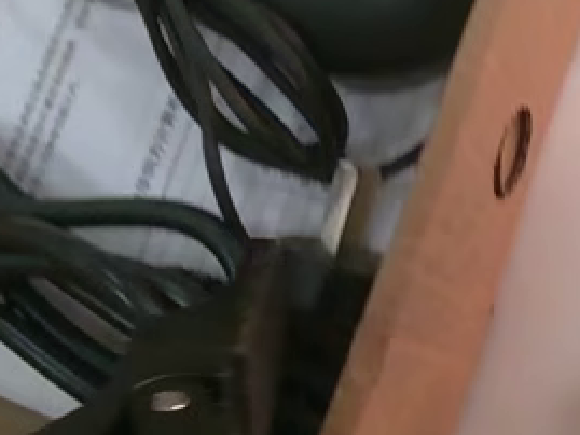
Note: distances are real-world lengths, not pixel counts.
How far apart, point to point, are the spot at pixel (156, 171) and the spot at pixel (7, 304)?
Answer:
I get 4.9cm.
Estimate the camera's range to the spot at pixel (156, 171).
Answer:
Approximately 25.0cm.
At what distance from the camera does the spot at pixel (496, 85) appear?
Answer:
It's roughly 16.5cm from the lens.
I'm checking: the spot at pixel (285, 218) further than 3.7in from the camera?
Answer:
yep
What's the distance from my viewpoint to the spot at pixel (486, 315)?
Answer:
Maybe 19.9cm.
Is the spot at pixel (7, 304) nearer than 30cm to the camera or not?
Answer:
yep
